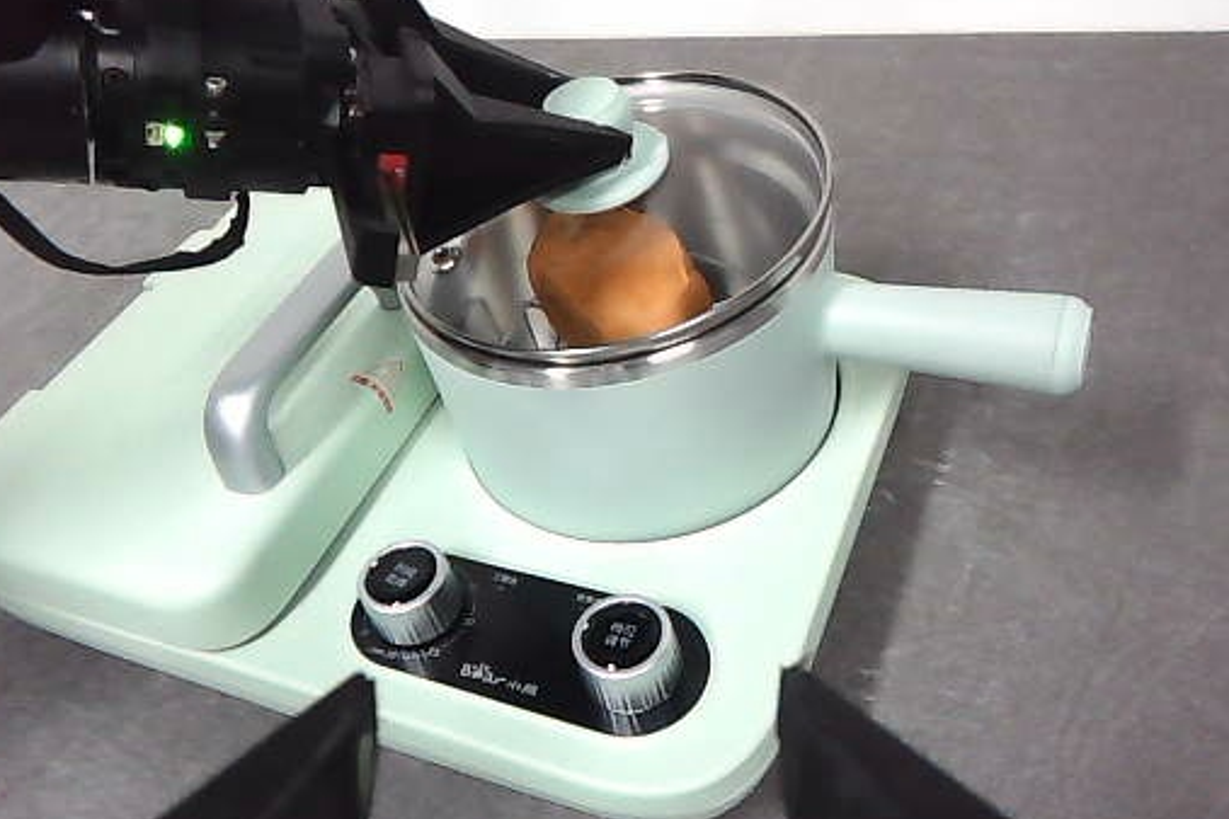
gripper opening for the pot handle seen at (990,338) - 3 cm
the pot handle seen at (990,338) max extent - 8 cm
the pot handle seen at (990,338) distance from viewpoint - 35 cm
